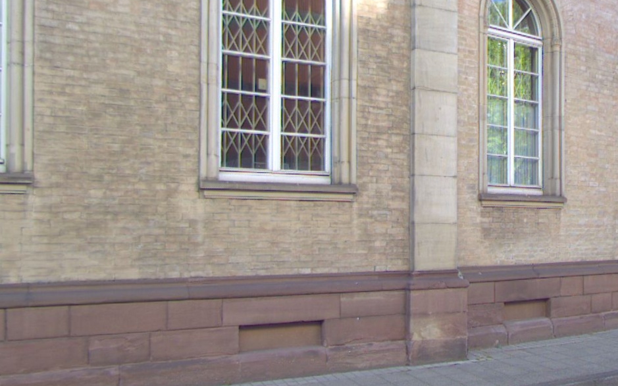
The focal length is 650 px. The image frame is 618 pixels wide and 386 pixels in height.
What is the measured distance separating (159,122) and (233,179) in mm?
808

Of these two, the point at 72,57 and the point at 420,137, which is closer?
the point at 72,57

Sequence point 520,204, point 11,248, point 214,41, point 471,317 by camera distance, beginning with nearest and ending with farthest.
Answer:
point 11,248 → point 214,41 → point 471,317 → point 520,204

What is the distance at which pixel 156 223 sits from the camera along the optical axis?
6.06 metres

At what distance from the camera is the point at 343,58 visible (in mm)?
6730

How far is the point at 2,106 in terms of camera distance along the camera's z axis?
5776 mm

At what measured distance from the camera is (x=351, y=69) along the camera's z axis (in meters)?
6.75

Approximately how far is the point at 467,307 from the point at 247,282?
2694mm

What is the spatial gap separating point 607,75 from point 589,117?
2.41 ft

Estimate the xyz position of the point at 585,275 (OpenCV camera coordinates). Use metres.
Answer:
(3.80, 1.10, 8.44)

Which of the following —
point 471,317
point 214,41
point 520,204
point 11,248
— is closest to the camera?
point 11,248

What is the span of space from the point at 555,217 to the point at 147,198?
521 cm

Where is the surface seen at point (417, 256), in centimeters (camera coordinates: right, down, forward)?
(116, 65, 681)

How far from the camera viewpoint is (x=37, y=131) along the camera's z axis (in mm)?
5796

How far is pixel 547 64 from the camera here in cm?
839

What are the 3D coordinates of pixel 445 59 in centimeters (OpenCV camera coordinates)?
(151, -141, 701)

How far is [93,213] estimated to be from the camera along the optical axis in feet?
19.4

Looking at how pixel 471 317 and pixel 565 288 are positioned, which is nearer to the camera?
pixel 471 317

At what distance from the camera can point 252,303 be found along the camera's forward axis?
6239mm

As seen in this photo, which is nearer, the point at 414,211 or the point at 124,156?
the point at 124,156

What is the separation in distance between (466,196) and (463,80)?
1343 mm

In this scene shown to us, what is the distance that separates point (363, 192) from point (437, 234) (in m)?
0.94

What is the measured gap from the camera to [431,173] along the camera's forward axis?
6921 millimetres
